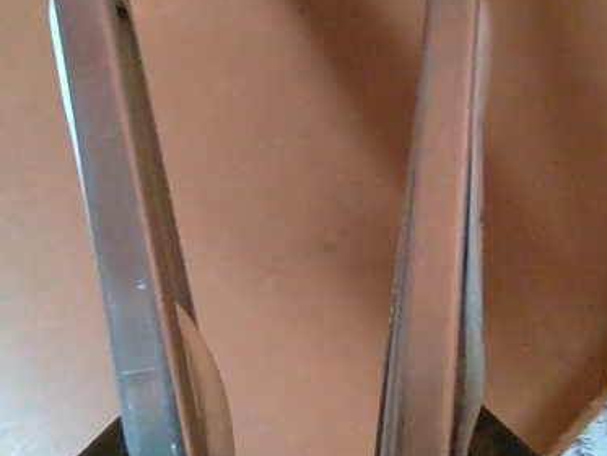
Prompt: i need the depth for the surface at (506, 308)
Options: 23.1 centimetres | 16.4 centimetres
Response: 16.4 centimetres

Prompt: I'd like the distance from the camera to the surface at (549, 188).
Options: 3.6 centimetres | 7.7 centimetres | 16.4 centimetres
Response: 16.4 centimetres

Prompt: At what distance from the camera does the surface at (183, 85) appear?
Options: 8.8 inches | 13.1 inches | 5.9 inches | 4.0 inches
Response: 5.9 inches

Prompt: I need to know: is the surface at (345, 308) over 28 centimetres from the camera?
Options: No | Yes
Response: No

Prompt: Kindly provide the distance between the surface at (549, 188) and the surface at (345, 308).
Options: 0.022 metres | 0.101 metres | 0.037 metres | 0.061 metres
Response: 0.061 metres

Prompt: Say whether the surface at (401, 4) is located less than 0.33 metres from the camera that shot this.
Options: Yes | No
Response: Yes

